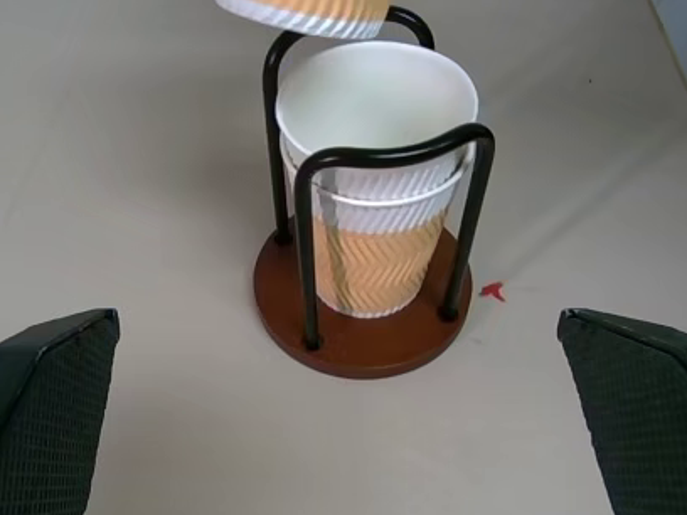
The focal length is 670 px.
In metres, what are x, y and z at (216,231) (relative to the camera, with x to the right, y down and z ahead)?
(-0.065, -0.013, 0.335)

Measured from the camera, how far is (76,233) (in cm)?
33.5

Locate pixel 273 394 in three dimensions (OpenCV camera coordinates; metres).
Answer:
(-0.030, 0.059, 0.282)

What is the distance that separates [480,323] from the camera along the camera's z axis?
30.6 cm

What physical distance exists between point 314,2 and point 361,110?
78 mm

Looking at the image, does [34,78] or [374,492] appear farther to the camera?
[34,78]

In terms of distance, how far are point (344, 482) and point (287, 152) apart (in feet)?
0.428

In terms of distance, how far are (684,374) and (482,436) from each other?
20.4 cm

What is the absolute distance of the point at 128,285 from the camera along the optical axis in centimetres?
31.5

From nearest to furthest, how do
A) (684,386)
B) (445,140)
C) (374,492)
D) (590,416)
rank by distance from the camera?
(684,386), (590,416), (445,140), (374,492)

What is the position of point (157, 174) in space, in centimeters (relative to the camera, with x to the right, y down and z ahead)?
(-10.2, -4.6, 36.0)

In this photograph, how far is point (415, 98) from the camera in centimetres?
27.0

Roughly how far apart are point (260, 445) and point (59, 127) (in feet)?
0.777

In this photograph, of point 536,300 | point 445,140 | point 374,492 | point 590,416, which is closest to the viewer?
point 590,416

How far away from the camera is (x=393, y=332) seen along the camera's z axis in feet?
0.961

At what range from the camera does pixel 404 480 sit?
10.32 inches

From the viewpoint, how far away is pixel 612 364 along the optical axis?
0.096 m

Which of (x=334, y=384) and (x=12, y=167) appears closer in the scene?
(x=334, y=384)

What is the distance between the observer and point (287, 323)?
29.4cm

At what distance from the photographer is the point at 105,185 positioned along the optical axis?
1.165 ft

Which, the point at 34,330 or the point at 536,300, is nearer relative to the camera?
the point at 34,330

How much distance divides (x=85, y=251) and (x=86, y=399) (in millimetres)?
261

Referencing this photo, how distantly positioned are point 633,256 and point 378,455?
159mm
